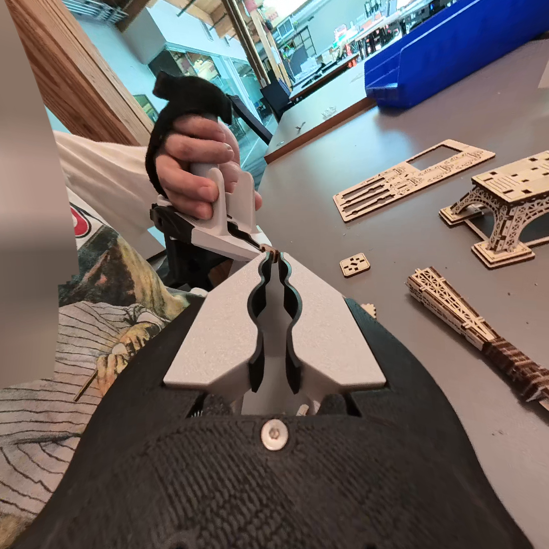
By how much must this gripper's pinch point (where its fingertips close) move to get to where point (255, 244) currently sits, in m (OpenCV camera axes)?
(-0.014, -0.008, 0.021)

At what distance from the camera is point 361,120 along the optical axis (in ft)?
1.95

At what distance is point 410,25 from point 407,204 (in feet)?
18.11

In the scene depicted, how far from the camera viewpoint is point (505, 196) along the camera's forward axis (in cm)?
15.5

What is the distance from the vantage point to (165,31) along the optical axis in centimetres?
406.1

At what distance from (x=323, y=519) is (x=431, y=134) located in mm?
468

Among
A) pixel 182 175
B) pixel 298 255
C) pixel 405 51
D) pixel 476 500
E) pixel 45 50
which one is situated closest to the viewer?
pixel 476 500

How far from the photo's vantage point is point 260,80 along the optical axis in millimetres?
4331

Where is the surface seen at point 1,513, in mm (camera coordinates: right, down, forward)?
(-179, 157, 151)

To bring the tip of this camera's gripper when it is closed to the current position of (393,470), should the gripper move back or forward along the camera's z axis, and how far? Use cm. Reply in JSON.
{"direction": "back", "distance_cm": 10.8}

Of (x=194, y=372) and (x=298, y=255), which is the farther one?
(x=298, y=255)

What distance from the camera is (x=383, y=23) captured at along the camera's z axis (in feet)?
12.80

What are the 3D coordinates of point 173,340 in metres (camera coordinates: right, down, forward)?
(-0.033, 0.022, 0.076)

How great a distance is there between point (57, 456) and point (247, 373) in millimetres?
223

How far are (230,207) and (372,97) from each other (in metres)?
0.64

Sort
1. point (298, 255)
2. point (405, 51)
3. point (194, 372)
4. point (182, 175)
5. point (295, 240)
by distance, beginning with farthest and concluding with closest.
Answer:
point (405, 51) → point (295, 240) → point (298, 255) → point (182, 175) → point (194, 372)

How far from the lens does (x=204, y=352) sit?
7.2cm

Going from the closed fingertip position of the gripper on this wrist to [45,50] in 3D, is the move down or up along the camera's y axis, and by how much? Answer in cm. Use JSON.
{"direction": "up", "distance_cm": 57.4}

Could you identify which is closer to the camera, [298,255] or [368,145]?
[298,255]

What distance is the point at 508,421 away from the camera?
0.11 m

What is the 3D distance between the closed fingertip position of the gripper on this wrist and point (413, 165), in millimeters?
283

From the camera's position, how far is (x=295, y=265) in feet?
0.38

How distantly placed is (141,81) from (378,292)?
5574 millimetres

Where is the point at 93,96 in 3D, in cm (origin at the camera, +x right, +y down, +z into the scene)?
(-52.3, -51.4, 66.5)

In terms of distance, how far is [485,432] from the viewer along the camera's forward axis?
111 mm

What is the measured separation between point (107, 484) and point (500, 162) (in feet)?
1.18

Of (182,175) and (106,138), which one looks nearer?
(182,175)
